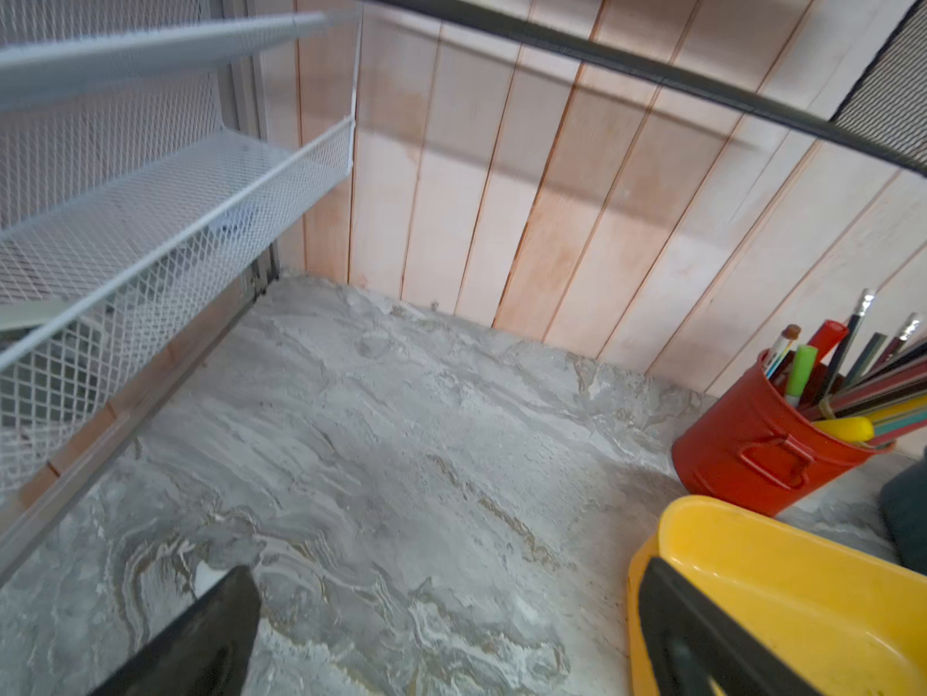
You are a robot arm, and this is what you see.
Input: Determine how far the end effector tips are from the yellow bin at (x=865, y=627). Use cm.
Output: The fingertips are 38.1 cm from the yellow bin at (x=865, y=627).
